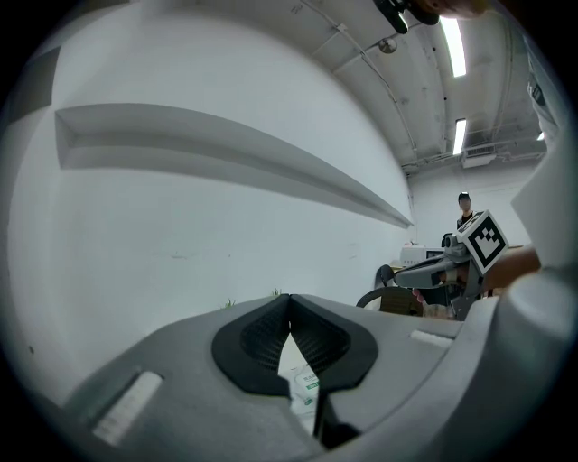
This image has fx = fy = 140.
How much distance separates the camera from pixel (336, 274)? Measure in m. The z-distance from the camera to pixel (336, 274) is 0.869 m.
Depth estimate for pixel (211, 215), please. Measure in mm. In camera coordinates, pixel (211, 215) has a depth of 463 mm.
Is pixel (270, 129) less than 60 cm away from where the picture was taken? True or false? True
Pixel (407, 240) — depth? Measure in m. Measured from the camera, pixel (407, 240) is 3.010 m away.
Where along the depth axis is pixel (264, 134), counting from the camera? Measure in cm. From the viewpoint of this photo, pixel (264, 134) is 44.7 cm away.
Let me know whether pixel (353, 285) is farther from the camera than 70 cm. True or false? True
